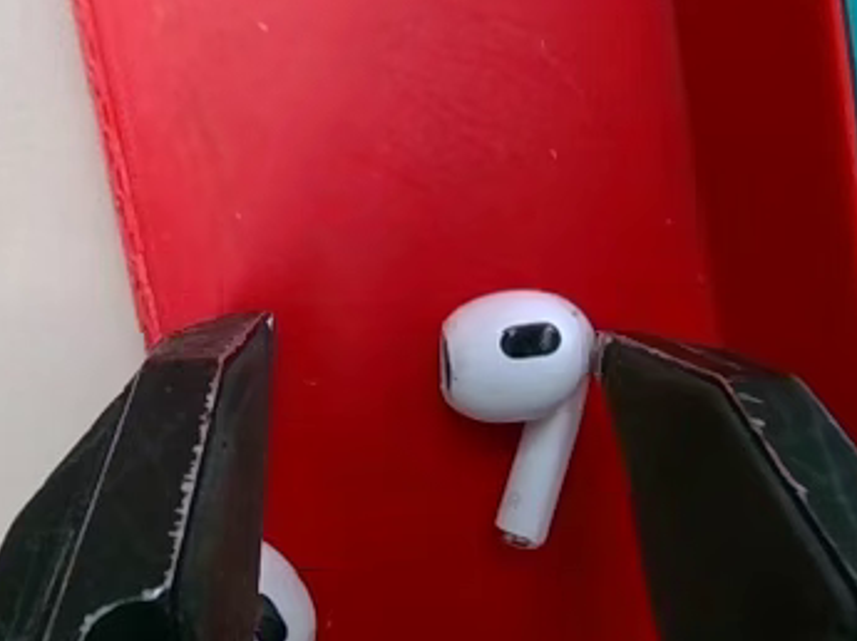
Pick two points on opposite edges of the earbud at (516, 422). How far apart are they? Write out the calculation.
Real span ≈ 2.8 cm
Edge pixels: (516, 291), (516, 545)
Span in the image = 545 - 291 = 254 px
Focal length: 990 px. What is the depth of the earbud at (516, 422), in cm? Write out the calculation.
Depth = focal length · real span / span in the image = 990 · 2.8 / 254 = 10.9 cm
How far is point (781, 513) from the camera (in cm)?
6.8
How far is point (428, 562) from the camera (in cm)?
11.3
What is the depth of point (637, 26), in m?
0.118
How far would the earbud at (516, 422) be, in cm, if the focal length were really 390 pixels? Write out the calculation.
Depth = focal length · real span / span in the image = 390 · 2.8 / 254 = 4.3 cm
